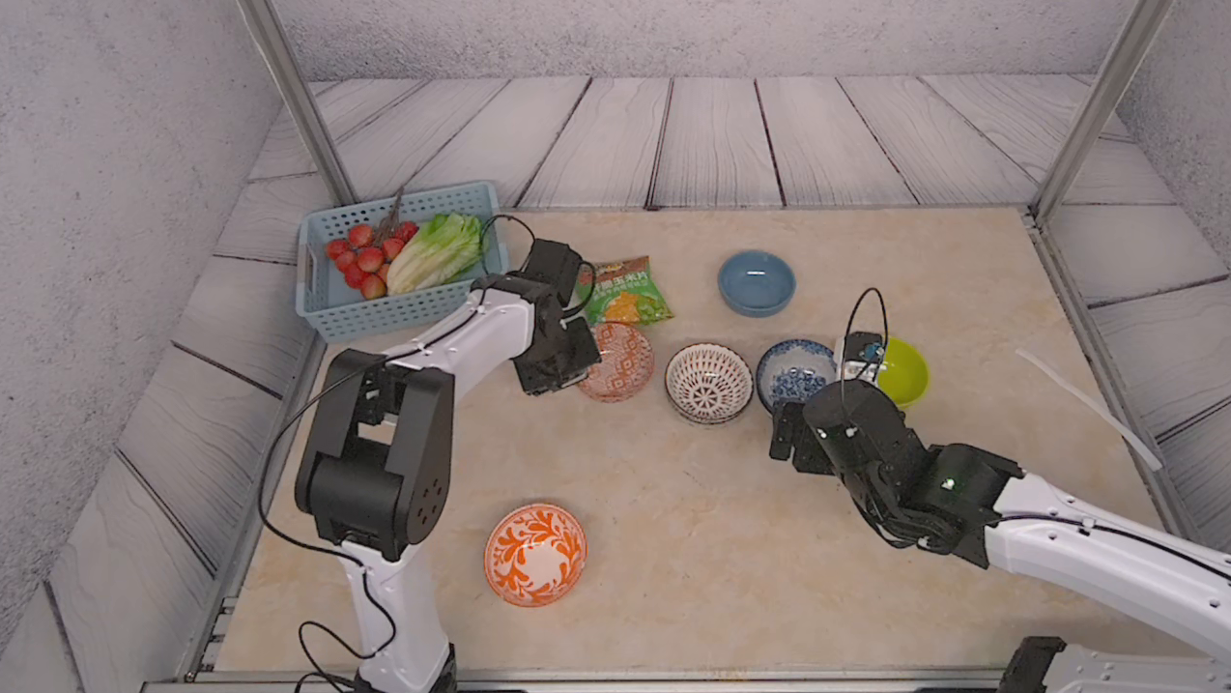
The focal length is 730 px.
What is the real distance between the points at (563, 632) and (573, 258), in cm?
42.0
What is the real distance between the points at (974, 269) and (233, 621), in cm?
111.4
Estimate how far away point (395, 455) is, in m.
0.516
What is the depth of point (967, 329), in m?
1.088
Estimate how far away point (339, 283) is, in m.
1.131
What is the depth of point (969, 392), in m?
1.003
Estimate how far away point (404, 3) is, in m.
0.993
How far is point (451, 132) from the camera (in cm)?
115.8
